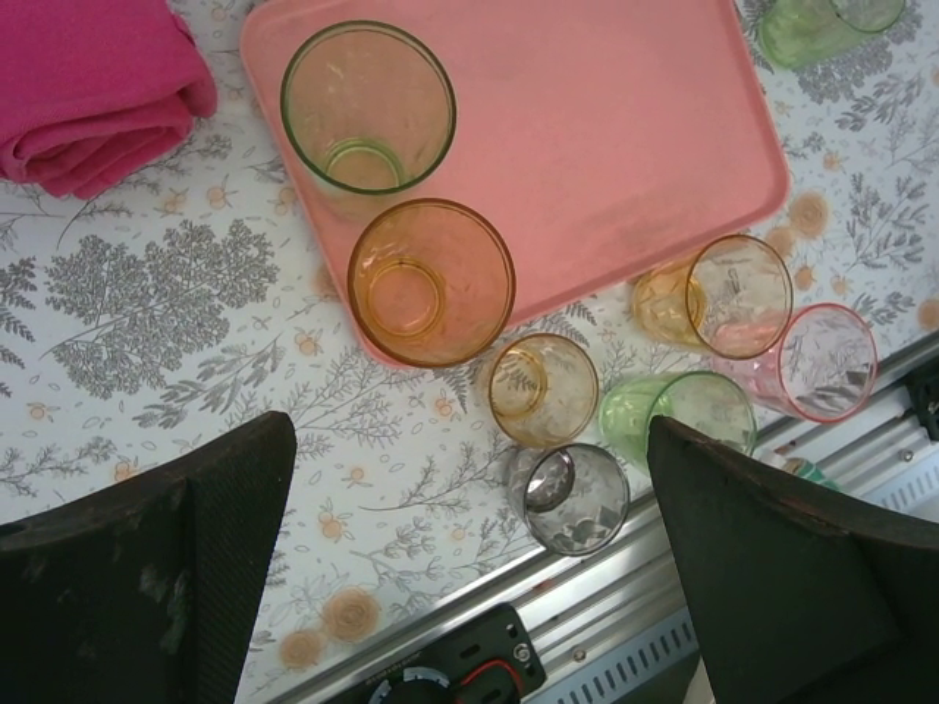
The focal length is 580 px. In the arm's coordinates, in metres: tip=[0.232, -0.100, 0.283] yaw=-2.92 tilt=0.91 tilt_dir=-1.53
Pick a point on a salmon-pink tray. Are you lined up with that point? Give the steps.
Salmon-pink tray: pixel (614, 147)
Where the gripper would land, going straight down: (390, 385)
Gap right in the image ≈ 0.175 m
Gap up in the image ≈ 0.185 m
Image right, in the arm's axes = (cos(yaw), sin(yaw)) = (cos(-2.92), sin(-2.92)) = (-0.976, -0.220)
Image up, in the arm's axes = (-sin(yaw), cos(yaw)) = (0.220, -0.976)
Move = gap right × image right + gap up × image up = 0.175 × (-0.976, -0.220) + 0.185 × (0.220, -0.976) = (-0.130, -0.219) m
Goal = tip + move = (0.232, -0.100) + (-0.130, -0.219) = (0.102, -0.319) m
Length of the move = √((-0.130)² + (-0.219)²) = 0.255 m
Lined up (within 0.02 m)? 0.255 ≥ 0.02, so no
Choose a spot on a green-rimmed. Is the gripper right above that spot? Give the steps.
Green-rimmed: pixel (702, 399)
Where the gripper would land, going straight down: (390, 385)
Gap right in the image ≈ 0.216 m
Gap up in the image ≈ -0.011 m
Image right, in the arm's axes = (cos(yaw), sin(yaw)) = (cos(-2.92), sin(-2.92)) = (-0.976, -0.220)
Image up, in the arm's axes = (-sin(yaw), cos(yaw)) = (0.220, -0.976)
Move = gap right × image right + gap up × image up = 0.216 × (-0.976, -0.220) + (-0.011) × (0.220, -0.976) = (-0.213, -0.037) m
Goal = tip + move = (0.232, -0.100) + (-0.213, -0.037) = (0.019, -0.137) m
Length of the move = √((-0.213)² + (-0.037)²) = 0.216 m
Lined up (within 0.02 m)? 0.216 ≥ 0.02, so no
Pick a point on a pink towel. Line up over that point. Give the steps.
Pink towel: pixel (106, 81)
Where the gripper would land, going straight down: (390, 385)
Gap right in the image ≈ -0.161 m
Gap up in the image ≈ 0.172 m
Image right, in the arm's axes = (cos(yaw), sin(yaw)) = (cos(-2.92), sin(-2.92)) = (-0.976, -0.220)
Image up, in the arm's axes = (-sin(yaw), cos(yaw)) = (0.220, -0.976)
Move = gap right × image right + gap up × image up = -0.161 × (-0.976, -0.220) + 0.172 × (0.220, -0.976) = (0.195, -0.132) m
Goal = tip + move = (0.232, -0.100) + (0.195, -0.132) = (0.427, -0.232) m
Length of the move = √(0.195² + (-0.132)²) = 0.235 m
Lined up before moving (within 0.02 m)? 0.235 ≥ 0.02, so no
